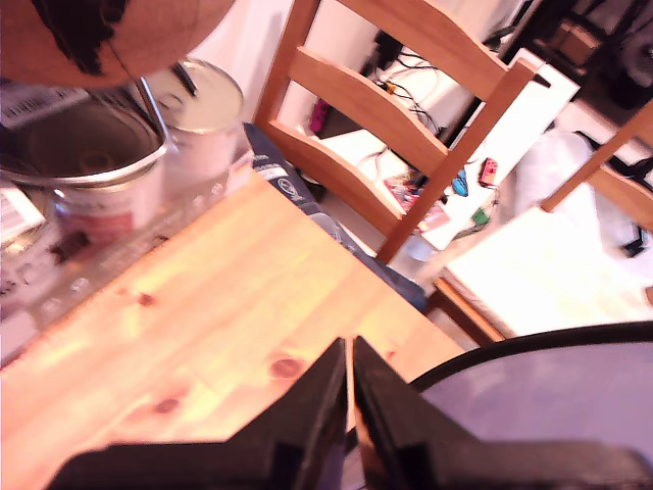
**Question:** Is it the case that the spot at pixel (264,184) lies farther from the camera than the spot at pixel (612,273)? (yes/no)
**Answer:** No.

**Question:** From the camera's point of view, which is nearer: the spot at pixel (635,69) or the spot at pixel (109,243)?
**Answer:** The spot at pixel (109,243).

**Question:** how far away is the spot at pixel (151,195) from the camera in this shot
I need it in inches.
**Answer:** Around 16.0 in.

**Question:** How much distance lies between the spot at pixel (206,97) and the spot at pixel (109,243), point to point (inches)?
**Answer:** Around 6.5 in.

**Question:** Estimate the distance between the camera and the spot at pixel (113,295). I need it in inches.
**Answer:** Around 17.2 in.

